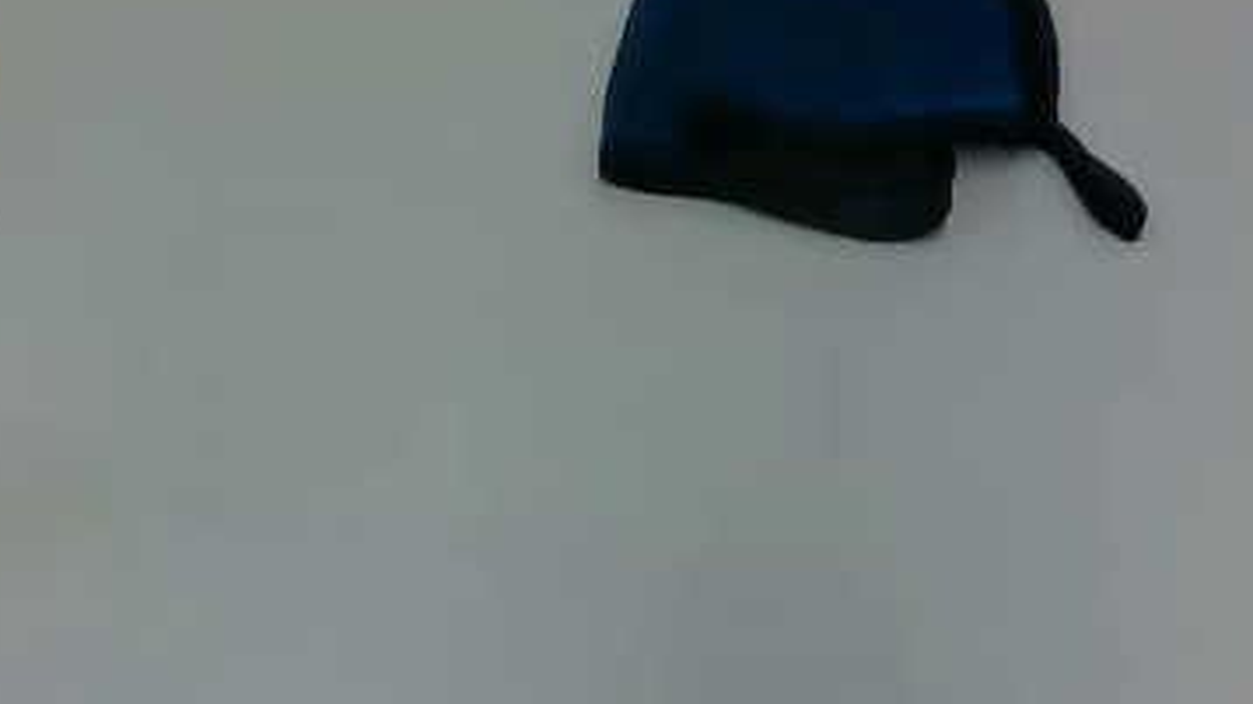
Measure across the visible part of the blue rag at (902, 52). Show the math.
Physical size ≈ 12.5 cm
Edge pixels: (621, 52), (1055, 52)
Size in the image = 1055 - 621 = 434 px
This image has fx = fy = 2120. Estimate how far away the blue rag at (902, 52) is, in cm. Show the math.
Distance = focal length * physical size / size in the image = 2120 * 12.5 / 434 = 61.1 cm
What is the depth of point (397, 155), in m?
0.613
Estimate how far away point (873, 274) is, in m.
0.585
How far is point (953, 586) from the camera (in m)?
0.533
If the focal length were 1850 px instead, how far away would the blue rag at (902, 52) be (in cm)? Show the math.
Distance = focal length * physical size / size in the image = 1850 * 12.5 / 434 = 53.3 cm
